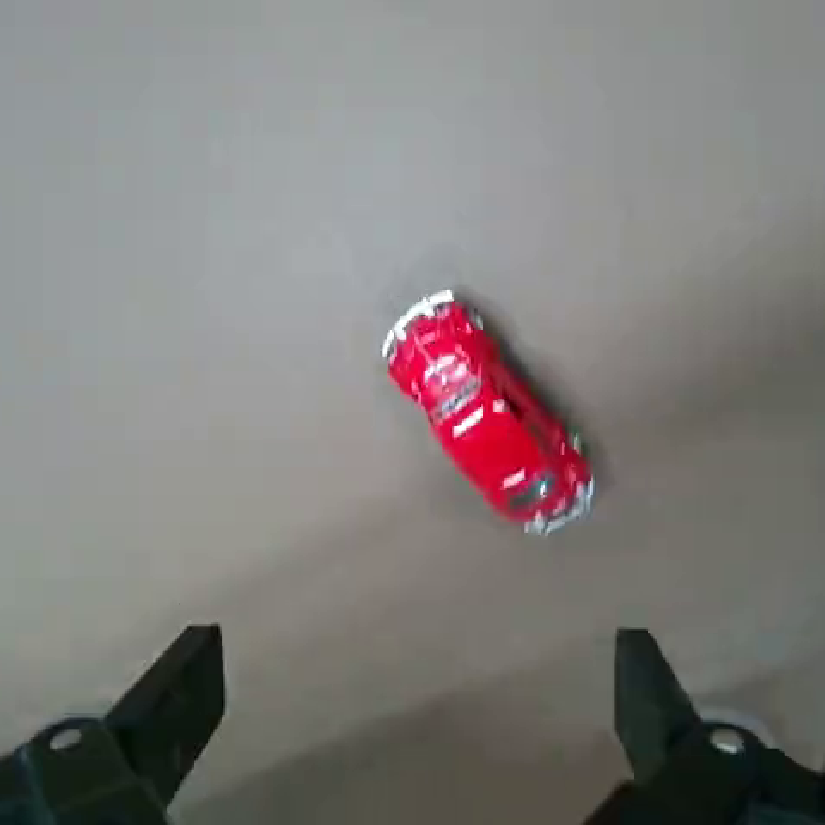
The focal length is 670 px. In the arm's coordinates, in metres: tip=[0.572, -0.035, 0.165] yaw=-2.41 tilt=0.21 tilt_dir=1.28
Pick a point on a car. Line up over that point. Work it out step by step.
Car: at (518, 454)
Going straight down, the gripper lands at: (504, 462)
Gap right in the image ≈ 0.005 m
Gap up in the image ≈ 0.003 m
Image right, in the arm's axes = (cos(yaw), sin(yaw)) = (cos(-2.41), sin(-2.41)) = (-0.744, -0.668)
Image up, in the arm's axes = (-sin(yaw), cos(yaw)) = (0.668, -0.744)
Move = gap right · image right + gap up · image up = 0.005 · (-0.744, -0.668) + 0.003 · (0.668, -0.744) = (-0.002, -0.006) m
Goal = tip + move = (0.572, -0.035) + (-0.002, -0.006) = (0.570, -0.041) m
Length of the move = √((-0.002)² + (-0.006)²) = 0.006 m
Lined up before the move (within 0.02 m)? 0.006 < 0.02, so yes
